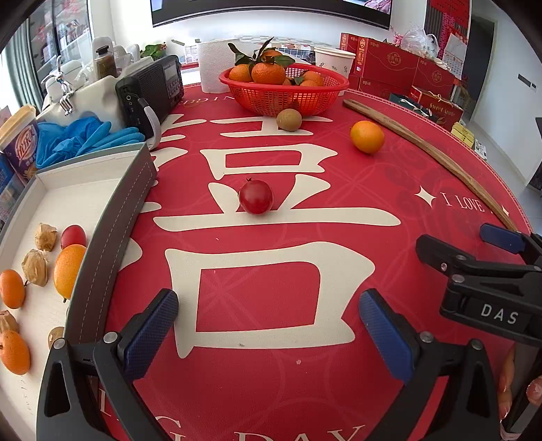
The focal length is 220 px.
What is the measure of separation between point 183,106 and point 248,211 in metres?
0.26

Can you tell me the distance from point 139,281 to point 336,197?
0.15 meters

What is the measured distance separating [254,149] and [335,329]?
168mm

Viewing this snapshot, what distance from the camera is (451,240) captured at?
0.14 m

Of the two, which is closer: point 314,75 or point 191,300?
point 191,300

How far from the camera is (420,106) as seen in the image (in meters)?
0.93

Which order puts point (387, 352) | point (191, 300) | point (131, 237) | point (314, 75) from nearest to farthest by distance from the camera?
point (387, 352)
point (191, 300)
point (131, 237)
point (314, 75)

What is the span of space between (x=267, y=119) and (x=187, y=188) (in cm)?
13.9

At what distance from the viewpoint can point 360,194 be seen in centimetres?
16.4

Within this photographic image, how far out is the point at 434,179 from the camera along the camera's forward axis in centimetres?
18.6

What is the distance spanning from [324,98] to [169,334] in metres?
0.26

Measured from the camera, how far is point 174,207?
0.15 m

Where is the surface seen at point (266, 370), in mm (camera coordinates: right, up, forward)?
(-2, -74, 88)

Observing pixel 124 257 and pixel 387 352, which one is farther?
pixel 124 257

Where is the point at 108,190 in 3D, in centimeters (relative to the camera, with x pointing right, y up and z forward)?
(-15.6, 3.1, 16.2)

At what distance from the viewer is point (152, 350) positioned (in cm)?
7.0

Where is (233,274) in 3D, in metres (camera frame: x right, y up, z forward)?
(-0.022, -0.031, 0.122)

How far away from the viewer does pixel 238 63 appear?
0.23 m

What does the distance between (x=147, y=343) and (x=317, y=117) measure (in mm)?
285

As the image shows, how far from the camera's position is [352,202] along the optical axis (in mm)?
158

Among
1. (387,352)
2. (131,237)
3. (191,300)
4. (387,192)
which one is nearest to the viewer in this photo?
(387,352)

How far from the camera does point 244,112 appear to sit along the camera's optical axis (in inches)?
10.13

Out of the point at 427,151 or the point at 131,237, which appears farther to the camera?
the point at 427,151
